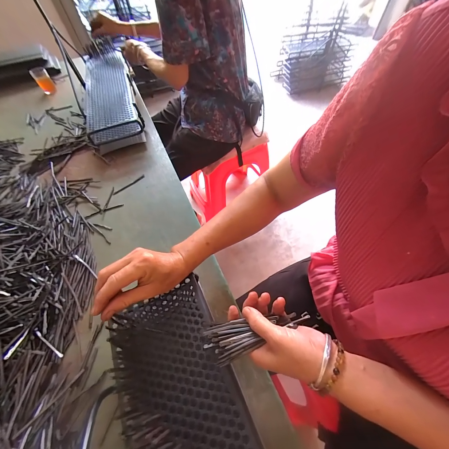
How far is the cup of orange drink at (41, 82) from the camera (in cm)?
85.6
